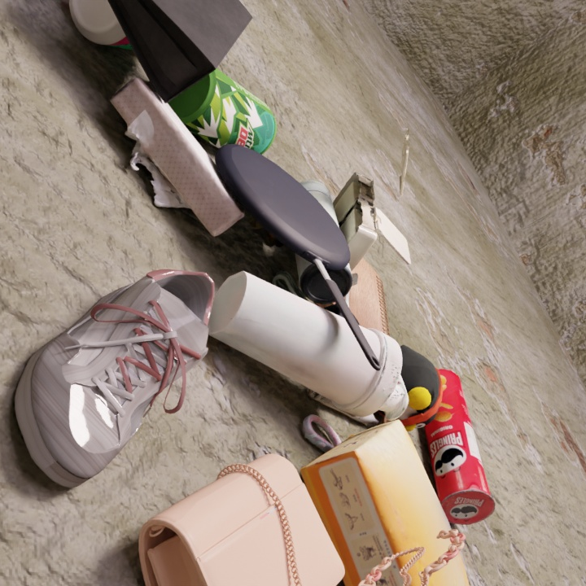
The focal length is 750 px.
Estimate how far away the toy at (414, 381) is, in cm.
98.3
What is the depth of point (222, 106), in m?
0.92
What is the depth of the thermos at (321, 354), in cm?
77.3
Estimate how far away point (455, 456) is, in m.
1.02
